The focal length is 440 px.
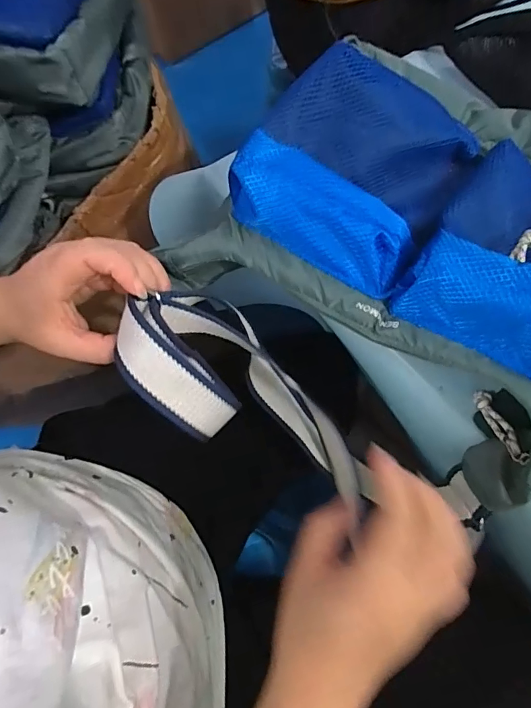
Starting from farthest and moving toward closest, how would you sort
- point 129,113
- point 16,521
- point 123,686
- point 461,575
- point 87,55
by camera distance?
point 129,113 → point 87,55 → point 123,686 → point 16,521 → point 461,575

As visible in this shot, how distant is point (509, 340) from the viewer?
26.5 cm

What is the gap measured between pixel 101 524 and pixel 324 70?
1.246 ft

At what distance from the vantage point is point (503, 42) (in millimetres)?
425

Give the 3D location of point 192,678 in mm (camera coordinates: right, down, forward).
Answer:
(-51, 244, 331)

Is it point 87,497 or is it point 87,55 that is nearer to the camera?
point 87,497

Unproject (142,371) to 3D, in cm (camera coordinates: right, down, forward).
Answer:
(-7.7, 1.3, 30.4)

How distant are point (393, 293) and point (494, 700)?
0.386 m

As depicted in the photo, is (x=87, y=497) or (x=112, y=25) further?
(x=112, y=25)

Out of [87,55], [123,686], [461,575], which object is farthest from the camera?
[87,55]

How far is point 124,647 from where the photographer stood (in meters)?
0.304

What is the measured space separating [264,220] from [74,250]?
12.6cm

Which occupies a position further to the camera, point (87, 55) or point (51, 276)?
point (87, 55)

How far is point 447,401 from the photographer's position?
317 mm

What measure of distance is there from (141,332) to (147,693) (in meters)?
0.238

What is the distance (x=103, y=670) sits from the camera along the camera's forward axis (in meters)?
0.292

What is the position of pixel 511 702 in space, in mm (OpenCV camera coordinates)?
(226, 318, 363)

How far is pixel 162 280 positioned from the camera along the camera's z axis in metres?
0.334

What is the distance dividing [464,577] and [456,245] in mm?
204

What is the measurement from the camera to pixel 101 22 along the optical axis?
0.582 meters

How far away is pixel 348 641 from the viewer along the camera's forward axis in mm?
213

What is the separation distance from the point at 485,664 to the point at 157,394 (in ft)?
1.350

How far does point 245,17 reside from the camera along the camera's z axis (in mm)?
1602
